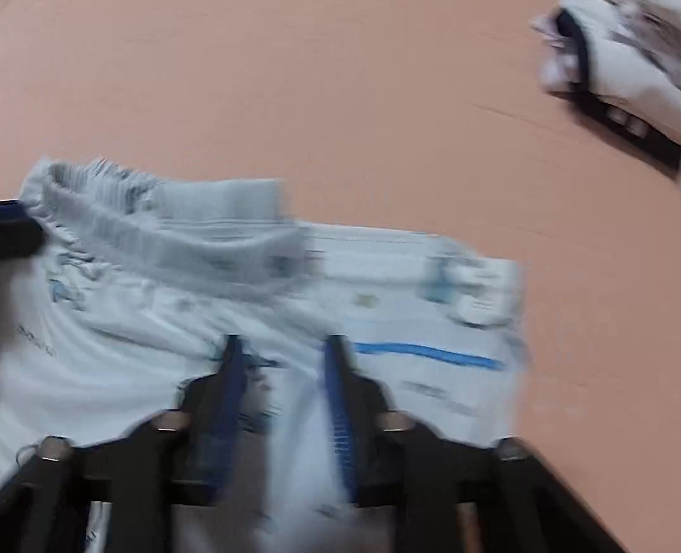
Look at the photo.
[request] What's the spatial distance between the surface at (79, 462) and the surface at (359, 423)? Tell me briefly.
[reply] Looks like 2.3 inches.
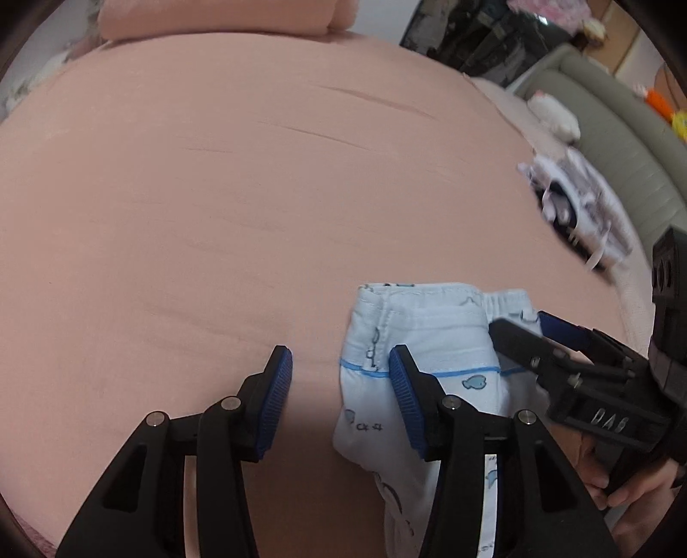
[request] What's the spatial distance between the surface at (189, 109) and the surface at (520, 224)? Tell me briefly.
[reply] Looks like 15.4 inches.
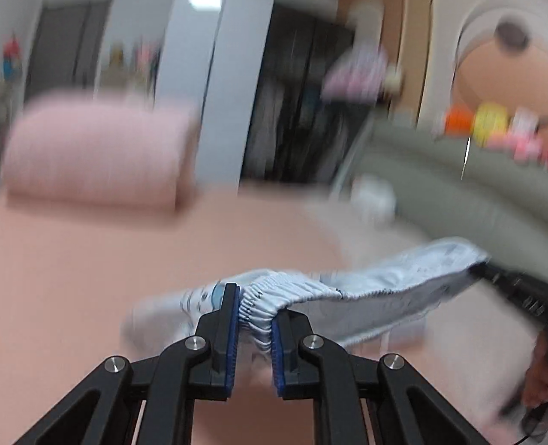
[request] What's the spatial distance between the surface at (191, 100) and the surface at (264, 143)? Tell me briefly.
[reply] Looks like 27.9 inches.
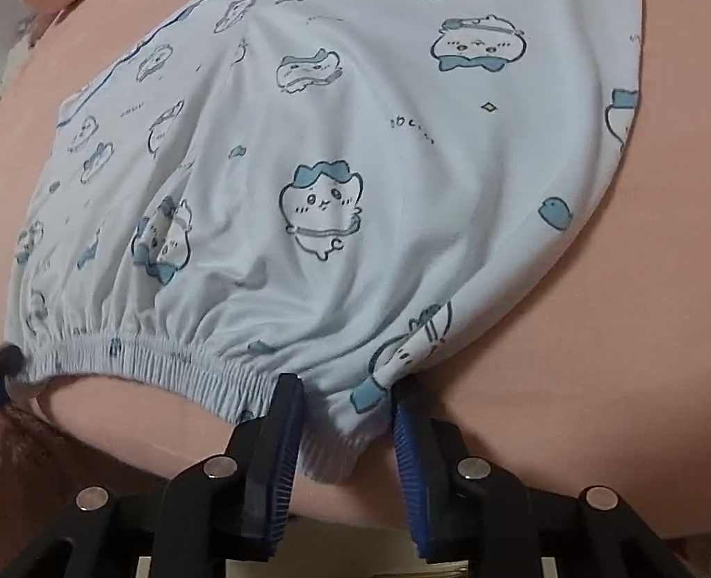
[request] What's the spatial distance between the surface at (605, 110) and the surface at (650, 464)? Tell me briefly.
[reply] Looks like 5.4 inches.
